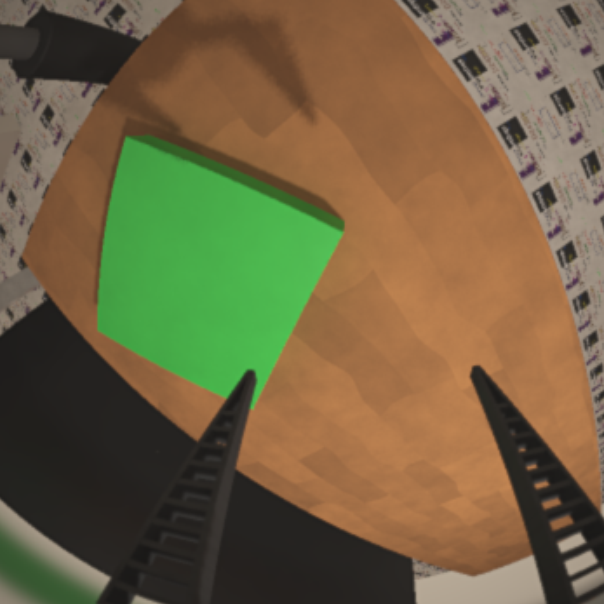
Seen from the gripper's frame, the fingertips reach point x=415, y=208 by moving 5.7 cm to the right, 2.5 cm up and 18.1 cm forward.
From the look of it, the box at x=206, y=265 is 25.8 cm from the camera.
The gap from the gripper tips to point x=166, y=383 is around 36.5 cm.
Right now, point x=354, y=75 is 23.5 cm from the gripper tips.
With respect to the gripper tips, the lateral displacement of the box is 12.5 cm to the left.
